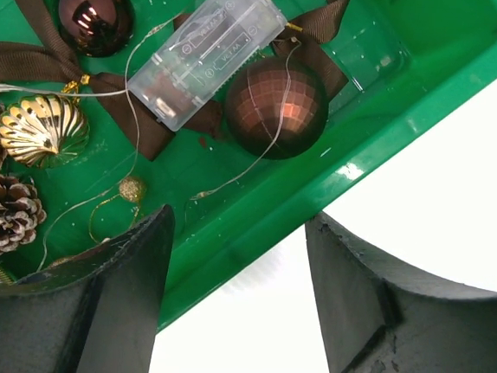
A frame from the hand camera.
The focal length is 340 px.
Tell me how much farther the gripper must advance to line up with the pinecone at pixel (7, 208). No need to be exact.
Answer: Around 15 mm.
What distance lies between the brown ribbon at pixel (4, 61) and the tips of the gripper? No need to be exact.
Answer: Around 147 mm.
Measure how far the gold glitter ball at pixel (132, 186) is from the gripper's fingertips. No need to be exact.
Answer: Around 69 mm.
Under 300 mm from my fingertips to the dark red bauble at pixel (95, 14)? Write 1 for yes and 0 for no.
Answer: 1
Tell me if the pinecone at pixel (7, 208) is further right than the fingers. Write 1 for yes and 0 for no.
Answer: 0
